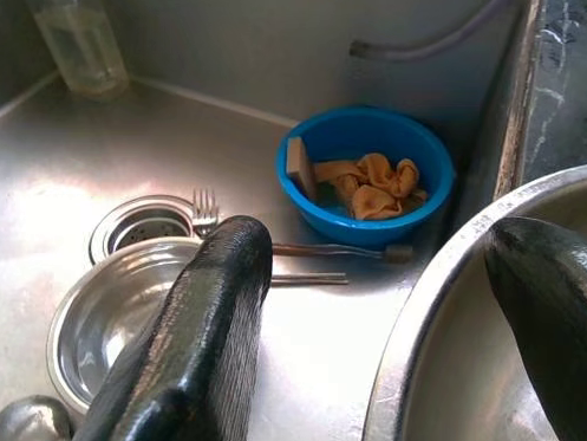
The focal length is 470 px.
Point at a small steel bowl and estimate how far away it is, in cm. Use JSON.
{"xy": [109, 306], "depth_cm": 37.1}
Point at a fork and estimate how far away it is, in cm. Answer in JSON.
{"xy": [203, 198], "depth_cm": 49.4}
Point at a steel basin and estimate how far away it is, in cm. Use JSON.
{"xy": [458, 426], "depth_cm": 11.0}
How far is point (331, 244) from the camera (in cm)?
45.3
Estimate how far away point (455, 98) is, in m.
0.454
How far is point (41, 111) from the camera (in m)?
0.563
